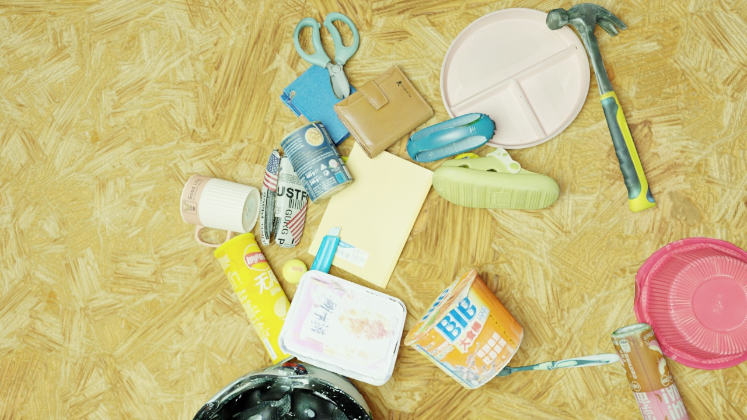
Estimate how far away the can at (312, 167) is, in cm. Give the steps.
Edges: (297, 128), (334, 194)
True size across the line of sight: about 11.9 cm
Apparent size = sqrt((334 - 297)^2 + (194 - 128)^2) = 76 px
Focal length: about 540 px
Depth = focal length * true size / apparent size = 540 * 11.9 / 76 = 84.6 cm
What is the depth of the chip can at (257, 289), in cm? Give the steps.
Edges: (228, 240), (291, 357)
True size across the line of sight: about 21.6 cm
Apparent size = sqrt((291 - 228)^2 + (357 - 240)^2) = 133 px
Depth = focal length * true size / apparent size = 540 * 21.6 / 133 = 87.7 cm
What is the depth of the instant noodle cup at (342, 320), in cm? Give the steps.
Edges: (288, 308), (399, 347)
True size across the line of sight: about 17.9 cm
Apparent size = sqrt((399 - 288)^2 + (347 - 308)^2) = 118 px
Depth = focal length * true size / apparent size = 540 * 17.9 / 118 = 81.9 cm
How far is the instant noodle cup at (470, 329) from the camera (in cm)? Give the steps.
Edges: (405, 344), (477, 272)
True size across the line of sight: about 14.7 cm
Apparent size = sqrt((477 - 405)^2 + (344 - 272)^2) = 102 px
Depth = focal length * true size / apparent size = 540 * 14.7 / 102 = 77.8 cm
